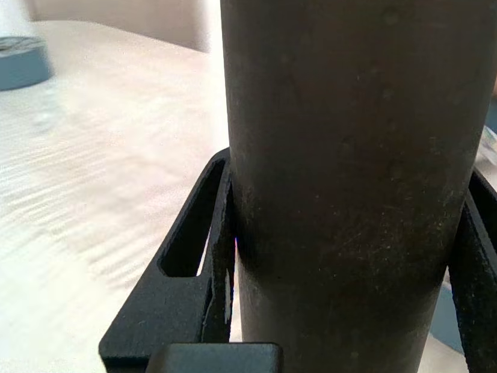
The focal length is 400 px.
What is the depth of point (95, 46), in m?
0.862
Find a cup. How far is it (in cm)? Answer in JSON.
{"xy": [361, 152], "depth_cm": 6.6}
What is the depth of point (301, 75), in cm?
6.2
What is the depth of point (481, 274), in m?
0.077
